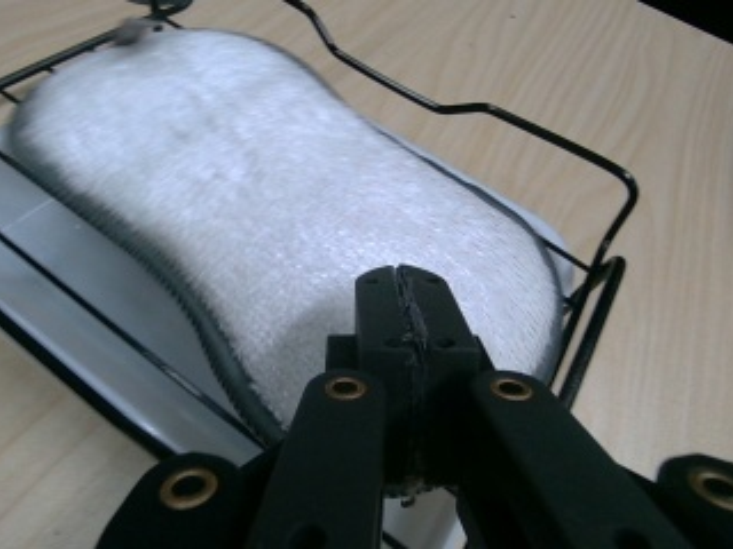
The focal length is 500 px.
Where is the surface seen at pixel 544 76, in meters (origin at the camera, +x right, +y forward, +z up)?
(0.103, 0.289, 0.115)

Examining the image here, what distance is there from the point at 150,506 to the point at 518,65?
0.992ft

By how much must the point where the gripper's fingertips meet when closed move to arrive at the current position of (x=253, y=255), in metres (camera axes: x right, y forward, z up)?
(-0.033, 0.003, 0.012)

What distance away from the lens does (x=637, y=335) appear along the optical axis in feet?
0.65

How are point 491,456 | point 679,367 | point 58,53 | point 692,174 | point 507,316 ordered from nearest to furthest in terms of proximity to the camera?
1. point 491,456
2. point 507,316
3. point 679,367
4. point 58,53
5. point 692,174

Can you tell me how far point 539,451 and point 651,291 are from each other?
184 mm

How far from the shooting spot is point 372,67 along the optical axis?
0.26 meters

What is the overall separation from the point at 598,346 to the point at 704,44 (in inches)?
11.49

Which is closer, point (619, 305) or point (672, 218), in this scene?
point (619, 305)

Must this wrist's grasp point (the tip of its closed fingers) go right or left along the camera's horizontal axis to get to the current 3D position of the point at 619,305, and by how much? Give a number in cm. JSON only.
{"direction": "right", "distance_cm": 9.6}

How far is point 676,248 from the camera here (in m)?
0.23

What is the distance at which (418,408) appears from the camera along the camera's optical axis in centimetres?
7.7

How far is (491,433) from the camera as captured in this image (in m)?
0.06

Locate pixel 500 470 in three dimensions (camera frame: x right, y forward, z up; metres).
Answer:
(0.016, 0.062, -0.024)

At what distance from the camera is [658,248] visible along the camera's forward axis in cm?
22.7

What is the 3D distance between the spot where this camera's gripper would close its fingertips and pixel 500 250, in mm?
28

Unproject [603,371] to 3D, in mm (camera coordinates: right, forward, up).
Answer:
(87, 184, -36)

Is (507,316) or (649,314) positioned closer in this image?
(507,316)

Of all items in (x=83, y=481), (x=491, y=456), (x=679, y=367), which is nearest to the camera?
(x=491, y=456)

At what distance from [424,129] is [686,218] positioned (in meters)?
0.13

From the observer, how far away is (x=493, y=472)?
64mm

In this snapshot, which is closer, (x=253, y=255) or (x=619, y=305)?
(x=253, y=255)

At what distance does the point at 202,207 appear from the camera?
130 millimetres

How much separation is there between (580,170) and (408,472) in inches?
8.35

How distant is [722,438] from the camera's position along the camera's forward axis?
17.8cm

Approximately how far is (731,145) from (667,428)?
0.20 metres

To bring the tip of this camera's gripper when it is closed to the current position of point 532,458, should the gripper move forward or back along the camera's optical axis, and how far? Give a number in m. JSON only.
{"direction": "back", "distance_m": 0.057}
